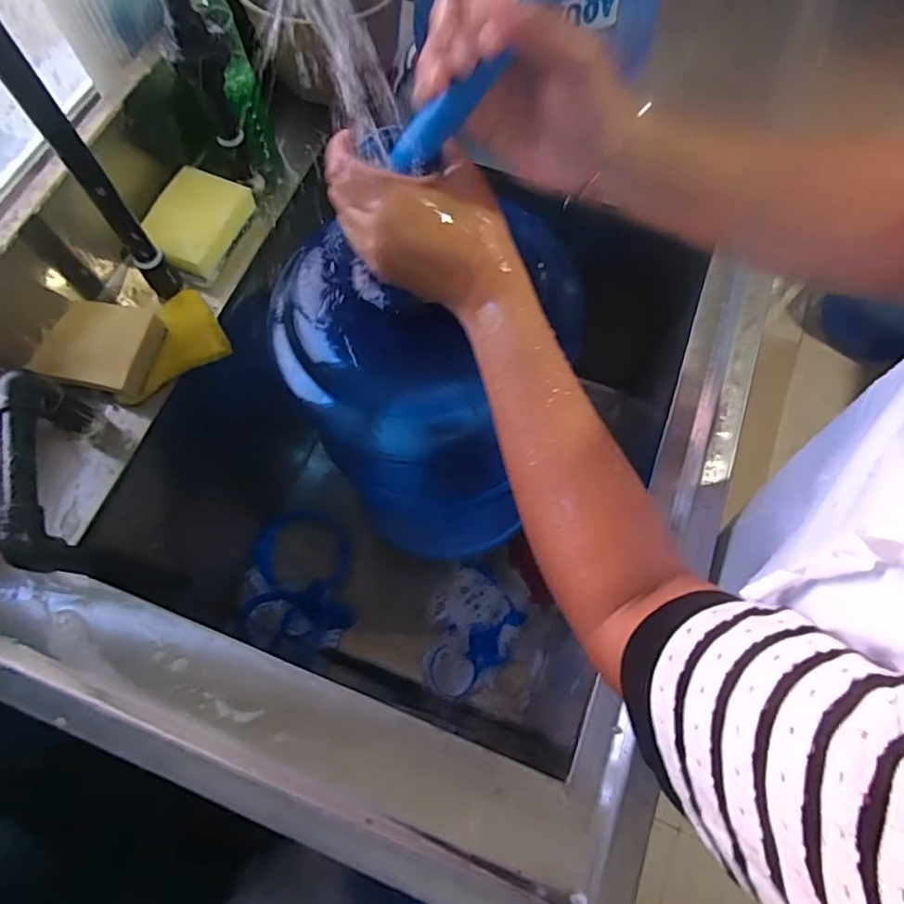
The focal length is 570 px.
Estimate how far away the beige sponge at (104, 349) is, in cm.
49.9
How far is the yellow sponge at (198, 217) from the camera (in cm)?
55.3
